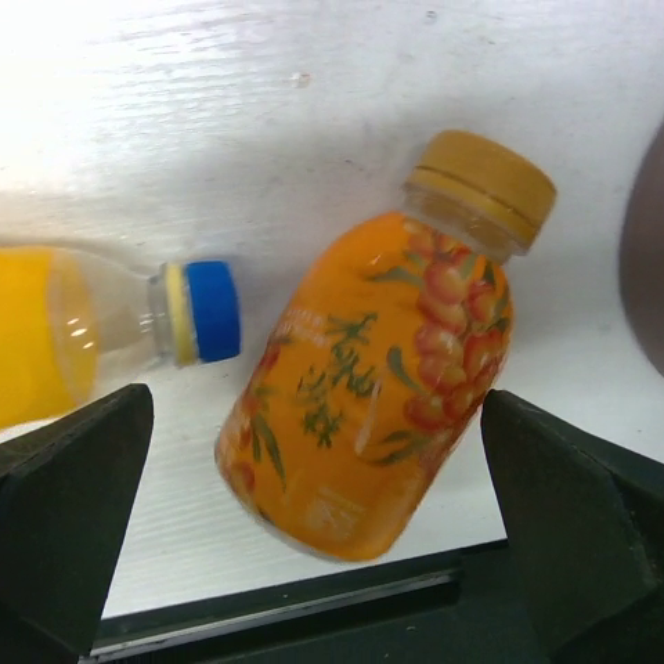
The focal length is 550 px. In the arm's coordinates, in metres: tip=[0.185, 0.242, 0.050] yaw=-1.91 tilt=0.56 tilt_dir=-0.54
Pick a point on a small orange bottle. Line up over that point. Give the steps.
Small orange bottle: pixel (383, 356)
Spot straight below the gripper: (317, 398)
Error right in the image ≈ 0.015 m
Error up in the image ≈ 0.019 m
Image right, in the arm's axes = (cos(yaw), sin(yaw)) = (cos(-1.91), sin(-1.91)) = (-0.333, -0.943)
Image up, in the arm's axes = (-sin(yaw), cos(yaw)) = (0.943, -0.333)
Move = error right × image right + error up × image up = 0.015 × (-0.333, -0.943) + 0.019 × (0.943, -0.333) = (0.013, -0.020) m
Goal = tip + move = (0.185, 0.242) + (0.013, -0.020) = (0.198, 0.222) m
Length of the move = √(0.013² + (-0.020)²) = 0.024 m
Lined up to begin with (within 0.02 m)? 0.024 ≥ 0.02, so no
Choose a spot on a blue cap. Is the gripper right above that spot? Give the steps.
Blue cap: pixel (212, 296)
Spot straight below the gripper: (317, 398)
Error right in the image ≈ -0.027 m
Error up in the image ≈ 0.025 m
Image right, in the arm's axes = (cos(yaw), sin(yaw)) = (cos(-1.91), sin(-1.91)) = (-0.333, -0.943)
Image up, in the arm's axes = (-sin(yaw), cos(yaw)) = (0.943, -0.333)
Move = error right × image right + error up × image up = -0.027 × (-0.333, -0.943) + 0.025 × (0.943, -0.333) = (0.033, 0.017) m
Goal = tip + move = (0.185, 0.242) + (0.033, 0.017) = (0.218, 0.259) m
Length of the move = √(0.033² + 0.017²) = 0.037 m
Lined up (within 0.02 m)? 0.037 ≥ 0.02, so no
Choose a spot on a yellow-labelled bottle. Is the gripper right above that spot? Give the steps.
Yellow-labelled bottle: pixel (8, 335)
Spot straight below the gripper: (317, 398)
Error right in the image ≈ -0.076 m
Error up in the image ≈ 0.022 m
Image right, in the arm's axes = (cos(yaw), sin(yaw)) = (cos(-1.91), sin(-1.91)) = (-0.333, -0.943)
Image up, in the arm's axes = (-sin(yaw), cos(yaw)) = (0.943, -0.333)
Move = error right × image right + error up × image up = -0.076 × (-0.333, -0.943) + 0.022 × (0.943, -0.333) = (0.046, 0.064) m
Goal = tip + move = (0.185, 0.242) + (0.046, 0.064) = (0.231, 0.306) m
Length of the move = √(0.046² + 0.064²) = 0.079 m
Lined up (within 0.02 m)? 0.079 ≥ 0.02, so no
